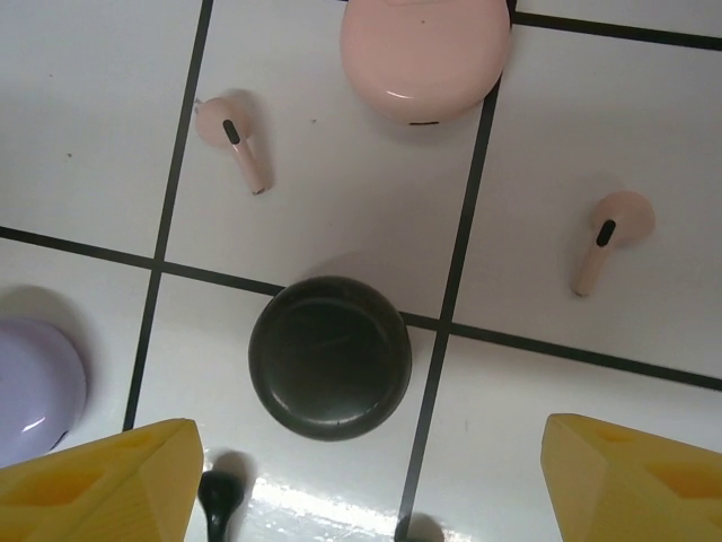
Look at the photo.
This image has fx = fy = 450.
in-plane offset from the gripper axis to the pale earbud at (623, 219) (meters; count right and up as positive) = [+0.073, +0.030]
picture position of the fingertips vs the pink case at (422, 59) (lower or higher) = lower
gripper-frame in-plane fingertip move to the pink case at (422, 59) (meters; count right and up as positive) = [+0.015, +0.071]
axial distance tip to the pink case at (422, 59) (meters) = 0.070
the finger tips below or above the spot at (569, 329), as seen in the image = below
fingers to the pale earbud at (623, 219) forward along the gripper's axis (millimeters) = 53
